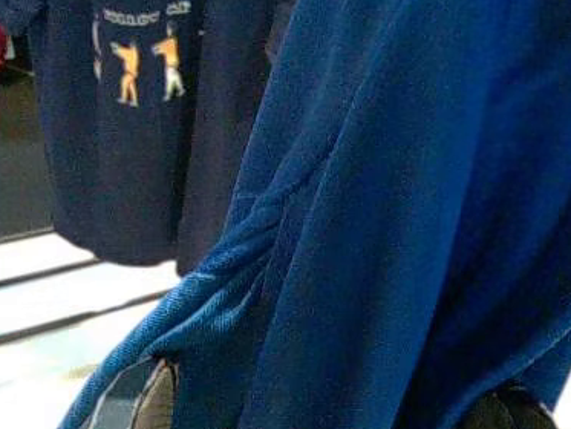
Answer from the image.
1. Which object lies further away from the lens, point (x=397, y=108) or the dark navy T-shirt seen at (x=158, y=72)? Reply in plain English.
Comparing the dark navy T-shirt seen at (x=158, y=72) and point (x=397, y=108), the more distant object is the dark navy T-shirt seen at (x=158, y=72).
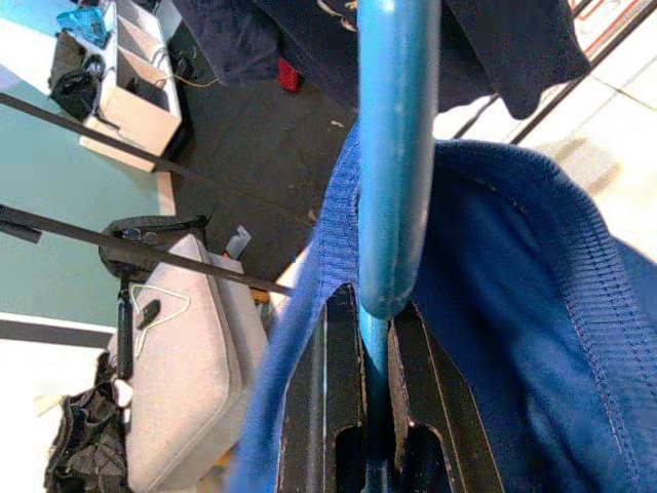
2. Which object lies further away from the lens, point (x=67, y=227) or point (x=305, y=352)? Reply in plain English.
Comparing point (x=305, y=352) and point (x=67, y=227), the more distant object is point (x=67, y=227).
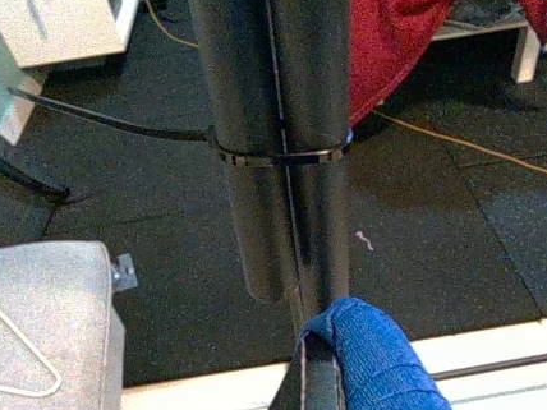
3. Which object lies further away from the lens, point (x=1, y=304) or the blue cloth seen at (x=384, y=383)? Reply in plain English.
Comparing the blue cloth seen at (x=384, y=383) and point (x=1, y=304), the more distant object is point (x=1, y=304).
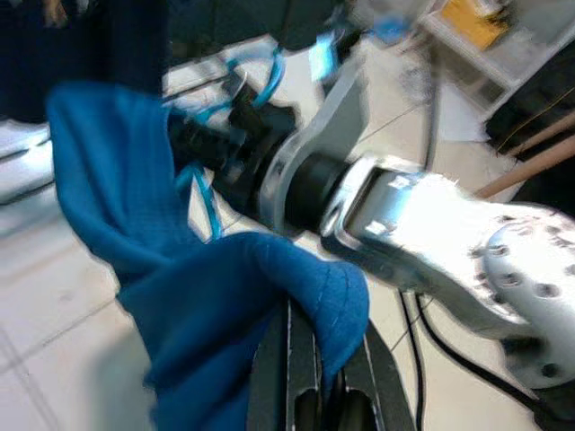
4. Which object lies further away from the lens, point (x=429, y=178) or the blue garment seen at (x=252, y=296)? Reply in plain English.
Comparing the blue garment seen at (x=252, y=296) and point (x=429, y=178), the more distant object is point (x=429, y=178).
